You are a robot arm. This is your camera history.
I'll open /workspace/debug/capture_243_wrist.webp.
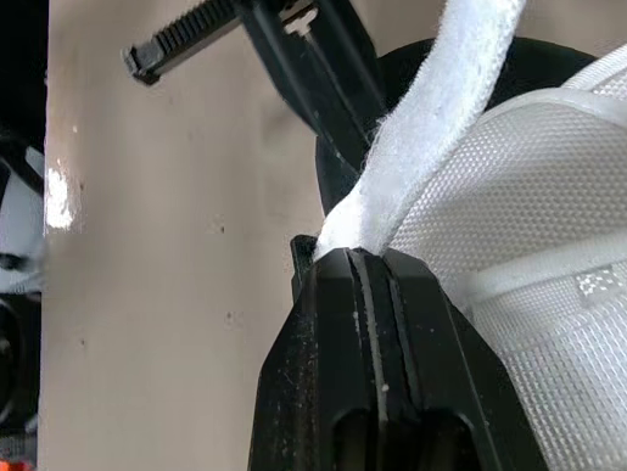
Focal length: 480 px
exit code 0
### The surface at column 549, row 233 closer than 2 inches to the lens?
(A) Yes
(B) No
(B) No

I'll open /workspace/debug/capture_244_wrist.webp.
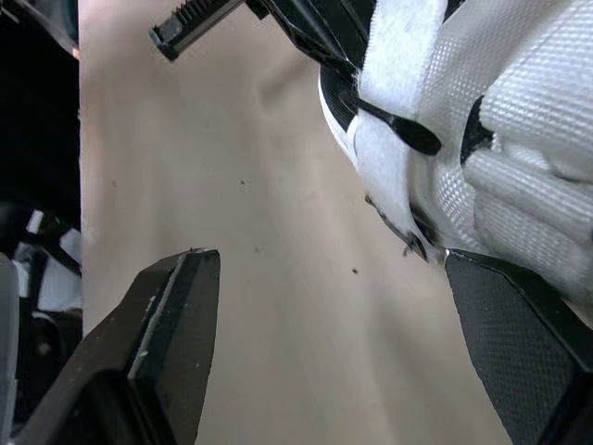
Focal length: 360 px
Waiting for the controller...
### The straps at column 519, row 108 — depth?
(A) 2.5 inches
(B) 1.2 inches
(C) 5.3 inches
(A) 2.5 inches

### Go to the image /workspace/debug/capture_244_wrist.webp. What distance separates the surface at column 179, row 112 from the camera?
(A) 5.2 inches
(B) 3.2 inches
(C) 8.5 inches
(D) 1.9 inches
(C) 8.5 inches

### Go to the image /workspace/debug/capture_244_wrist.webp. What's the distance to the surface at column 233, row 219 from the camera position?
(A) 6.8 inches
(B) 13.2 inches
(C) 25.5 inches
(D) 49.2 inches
(A) 6.8 inches

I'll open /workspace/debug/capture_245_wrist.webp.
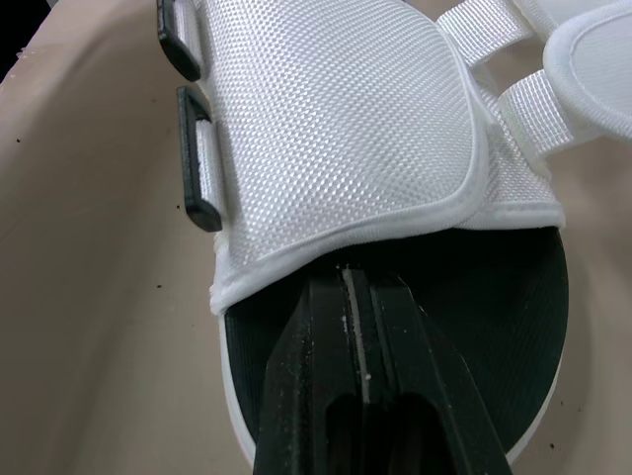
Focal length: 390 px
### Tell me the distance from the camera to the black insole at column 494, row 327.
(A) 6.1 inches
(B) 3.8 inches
(B) 3.8 inches

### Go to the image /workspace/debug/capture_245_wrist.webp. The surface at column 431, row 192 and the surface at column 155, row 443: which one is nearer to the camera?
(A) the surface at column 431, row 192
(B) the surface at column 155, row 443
(A) the surface at column 431, row 192

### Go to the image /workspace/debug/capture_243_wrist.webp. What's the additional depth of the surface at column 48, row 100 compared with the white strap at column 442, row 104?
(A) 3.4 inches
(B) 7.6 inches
(B) 7.6 inches

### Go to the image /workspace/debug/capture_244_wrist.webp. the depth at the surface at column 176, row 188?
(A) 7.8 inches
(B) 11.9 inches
(A) 7.8 inches

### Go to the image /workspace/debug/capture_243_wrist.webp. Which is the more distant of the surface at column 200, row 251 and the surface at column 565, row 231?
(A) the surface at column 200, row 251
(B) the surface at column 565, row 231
(A) the surface at column 200, row 251

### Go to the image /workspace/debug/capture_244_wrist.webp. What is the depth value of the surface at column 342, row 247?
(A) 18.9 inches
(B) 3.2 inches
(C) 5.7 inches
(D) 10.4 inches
(C) 5.7 inches

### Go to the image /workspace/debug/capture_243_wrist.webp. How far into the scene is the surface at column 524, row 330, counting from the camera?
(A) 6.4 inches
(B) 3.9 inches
(B) 3.9 inches

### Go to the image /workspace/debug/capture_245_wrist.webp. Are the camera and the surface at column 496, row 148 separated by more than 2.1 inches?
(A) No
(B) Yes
(B) Yes

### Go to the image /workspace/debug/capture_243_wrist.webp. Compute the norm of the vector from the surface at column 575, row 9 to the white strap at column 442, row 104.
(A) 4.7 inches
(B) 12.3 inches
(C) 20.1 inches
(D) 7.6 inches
(A) 4.7 inches

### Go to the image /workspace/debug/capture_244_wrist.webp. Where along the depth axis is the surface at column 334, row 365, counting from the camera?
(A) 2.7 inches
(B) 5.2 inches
(B) 5.2 inches

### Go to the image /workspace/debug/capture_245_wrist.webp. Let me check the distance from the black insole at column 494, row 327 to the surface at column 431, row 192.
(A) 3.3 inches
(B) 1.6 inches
(B) 1.6 inches

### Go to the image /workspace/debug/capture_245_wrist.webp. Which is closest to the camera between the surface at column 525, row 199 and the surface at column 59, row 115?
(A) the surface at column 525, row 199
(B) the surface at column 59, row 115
(A) the surface at column 525, row 199

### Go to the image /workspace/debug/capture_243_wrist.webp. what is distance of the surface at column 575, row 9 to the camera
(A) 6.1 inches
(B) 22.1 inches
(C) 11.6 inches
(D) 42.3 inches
(A) 6.1 inches

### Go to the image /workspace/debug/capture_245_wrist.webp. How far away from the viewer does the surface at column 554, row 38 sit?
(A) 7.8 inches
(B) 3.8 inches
(B) 3.8 inches

